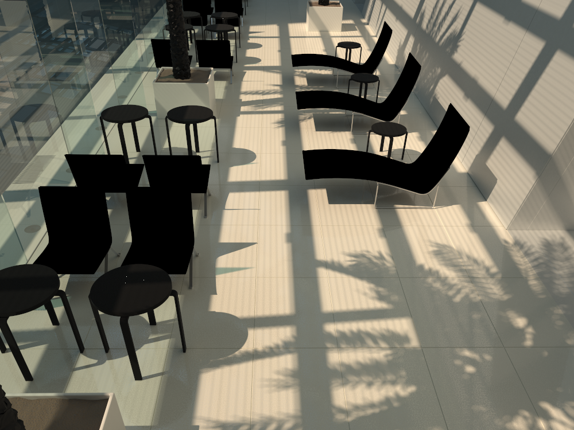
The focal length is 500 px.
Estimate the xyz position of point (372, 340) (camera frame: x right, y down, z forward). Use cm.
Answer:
(85, 123, 482)

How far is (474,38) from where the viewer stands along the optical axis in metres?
9.09

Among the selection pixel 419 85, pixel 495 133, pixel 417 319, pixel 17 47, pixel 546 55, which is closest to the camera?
pixel 417 319

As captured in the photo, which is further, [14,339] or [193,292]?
[193,292]

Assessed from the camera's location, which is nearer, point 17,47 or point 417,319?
point 417,319

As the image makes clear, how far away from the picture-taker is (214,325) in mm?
4966

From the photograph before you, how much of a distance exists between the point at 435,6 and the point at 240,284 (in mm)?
8542

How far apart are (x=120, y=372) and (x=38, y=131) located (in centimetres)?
352

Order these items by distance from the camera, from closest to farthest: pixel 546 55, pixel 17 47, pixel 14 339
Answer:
pixel 14 339 < pixel 17 47 < pixel 546 55

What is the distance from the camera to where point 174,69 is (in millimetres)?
9810

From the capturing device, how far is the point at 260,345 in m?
4.73

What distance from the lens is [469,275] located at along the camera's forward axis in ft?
19.0

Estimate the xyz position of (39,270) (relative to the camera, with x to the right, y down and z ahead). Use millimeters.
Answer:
(-2200, 493, 4433)

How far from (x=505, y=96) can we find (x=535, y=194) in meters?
1.83

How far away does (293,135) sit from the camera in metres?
9.30

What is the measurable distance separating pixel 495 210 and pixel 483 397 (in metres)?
3.48

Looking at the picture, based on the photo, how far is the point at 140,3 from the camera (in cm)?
1178

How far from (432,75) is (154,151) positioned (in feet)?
18.8

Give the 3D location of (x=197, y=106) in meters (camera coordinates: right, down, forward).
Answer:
(-1.38, -1.64, 8.15)

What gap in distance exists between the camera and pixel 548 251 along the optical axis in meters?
6.25

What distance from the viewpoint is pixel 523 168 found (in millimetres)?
6663

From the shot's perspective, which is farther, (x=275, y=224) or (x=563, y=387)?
(x=275, y=224)

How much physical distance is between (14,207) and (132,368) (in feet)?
8.54
